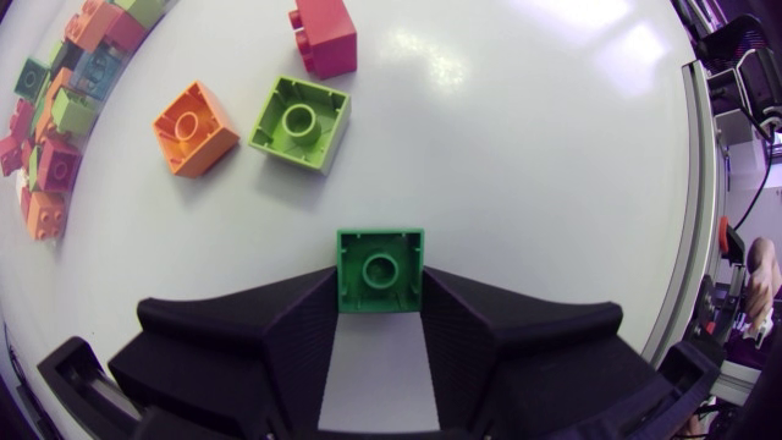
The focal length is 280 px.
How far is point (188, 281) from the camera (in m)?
0.114
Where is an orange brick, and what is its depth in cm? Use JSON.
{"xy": [197, 136], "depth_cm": 10.1}
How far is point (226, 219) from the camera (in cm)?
11.7
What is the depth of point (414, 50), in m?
0.127
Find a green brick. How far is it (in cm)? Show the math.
Pixel: (379, 252)
Opposite edges: (380, 230), (380, 312)
Size in the image = 312 - 230 = 82 px
True size ~ 3.2 cm
Depth = focal length * true size / size in the image = 280 * 3.2 / 82 = 10.9 cm
